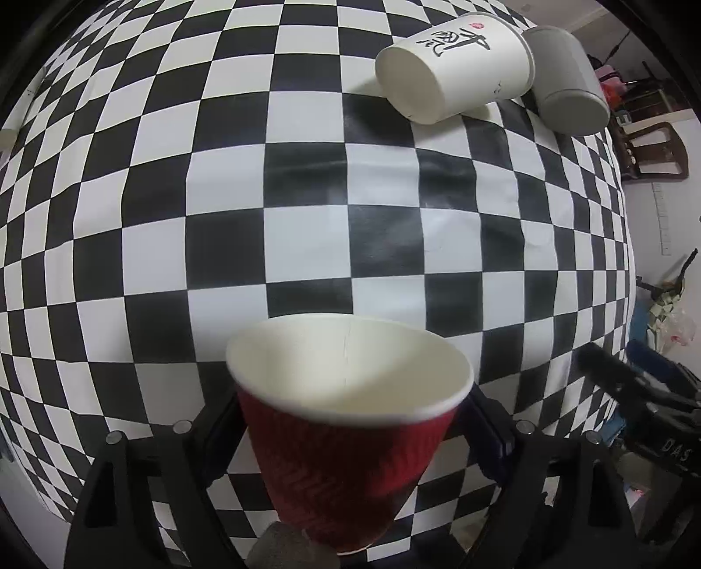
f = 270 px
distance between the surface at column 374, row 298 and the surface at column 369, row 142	74 millimeters
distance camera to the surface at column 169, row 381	98 millimeters
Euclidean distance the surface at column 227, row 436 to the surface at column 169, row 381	44 millimeters
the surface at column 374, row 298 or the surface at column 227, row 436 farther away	the surface at column 374, row 298
